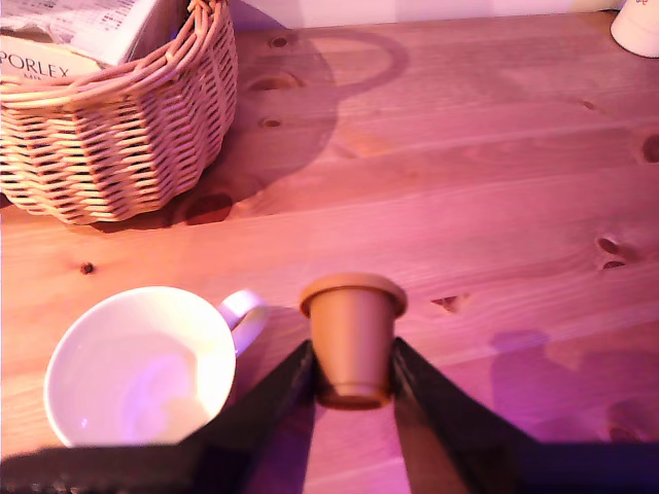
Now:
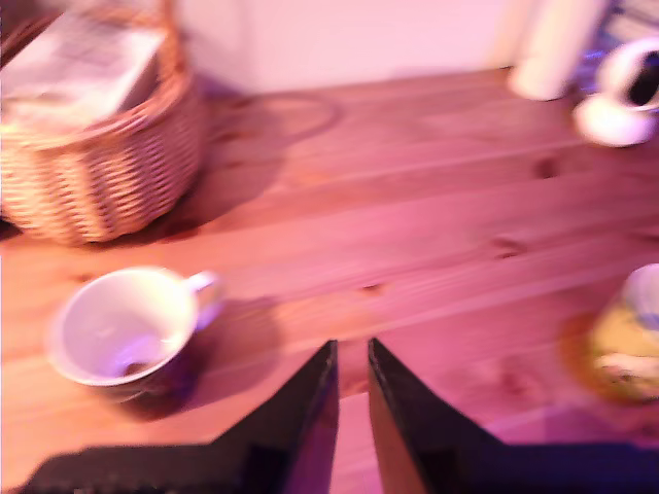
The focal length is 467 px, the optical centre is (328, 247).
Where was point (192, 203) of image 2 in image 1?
[222, 173]
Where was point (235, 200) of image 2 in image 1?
[275, 171]
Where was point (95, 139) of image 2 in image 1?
[100, 96]
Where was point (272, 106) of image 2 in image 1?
[319, 46]
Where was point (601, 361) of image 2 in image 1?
out of view
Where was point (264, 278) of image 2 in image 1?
[313, 280]
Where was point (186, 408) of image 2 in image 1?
hidden
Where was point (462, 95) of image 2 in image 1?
[554, 43]
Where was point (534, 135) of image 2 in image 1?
[643, 102]
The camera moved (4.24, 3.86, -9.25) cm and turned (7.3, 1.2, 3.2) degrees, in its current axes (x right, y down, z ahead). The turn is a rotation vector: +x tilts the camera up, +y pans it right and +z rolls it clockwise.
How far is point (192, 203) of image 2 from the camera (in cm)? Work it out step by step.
Same point in image 1: (222, 173)
Lens distortion: small
Without the rotation = (222, 173) rotated by (-7.3, -1.2, -3.2) degrees = (211, 239)
Shift in y = 239 - 203 = 36 px
Pixels from centre = 239 - 247 = -8 px
Depth = (focal length · move down - pixels from centre · move ahead) / shift = (467 · 3.86 - (-8) · (-9.25)) / 36 = (1802.62 - 74) / 36 = 1728.62 / 36 = 48.0 cm
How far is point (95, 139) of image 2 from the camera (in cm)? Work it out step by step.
Same point in image 1: (100, 96)
Lens distortion: small
Without the rotation = (100, 96) rotated by (-7.3, -1.2, -3.2) degrees = (89, 171)
Shift in y = 171 - 139 = 32 px
Pixels from centre = 171 - 247 = -76 px
Depth = (focal length · move down - pixels from centre · move ahead) / shift = (467 · 3.86 - (-76) · (-9.25)) / 32 = (1802.62 - 703) / 32 = 1099.62 / 32 = 34.4 cm
